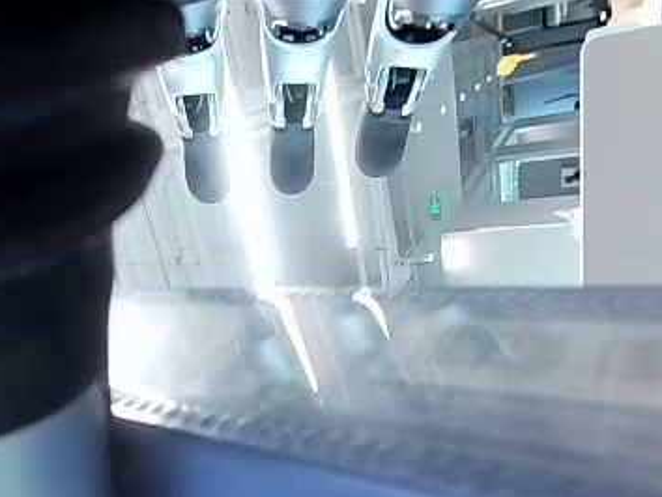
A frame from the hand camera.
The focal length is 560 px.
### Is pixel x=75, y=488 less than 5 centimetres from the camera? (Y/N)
N

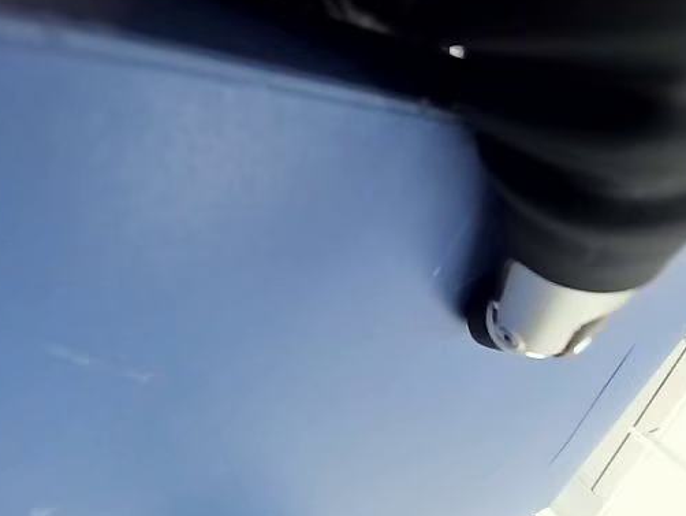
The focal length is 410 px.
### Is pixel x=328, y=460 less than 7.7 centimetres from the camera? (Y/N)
N

